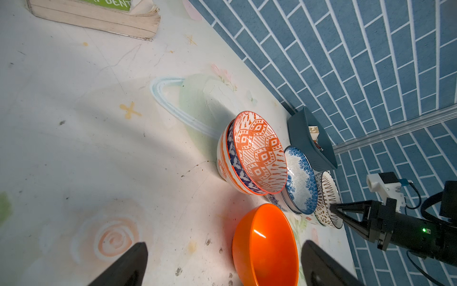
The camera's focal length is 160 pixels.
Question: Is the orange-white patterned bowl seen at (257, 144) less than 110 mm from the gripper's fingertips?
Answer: no

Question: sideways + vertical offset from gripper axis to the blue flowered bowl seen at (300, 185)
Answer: right: 156 mm, down: 113 mm

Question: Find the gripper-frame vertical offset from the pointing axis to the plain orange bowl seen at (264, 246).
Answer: down: 154 mm

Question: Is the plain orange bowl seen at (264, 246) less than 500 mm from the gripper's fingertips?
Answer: yes

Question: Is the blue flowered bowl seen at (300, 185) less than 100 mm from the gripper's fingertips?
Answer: no

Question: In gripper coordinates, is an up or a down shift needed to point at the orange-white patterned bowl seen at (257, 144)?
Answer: down

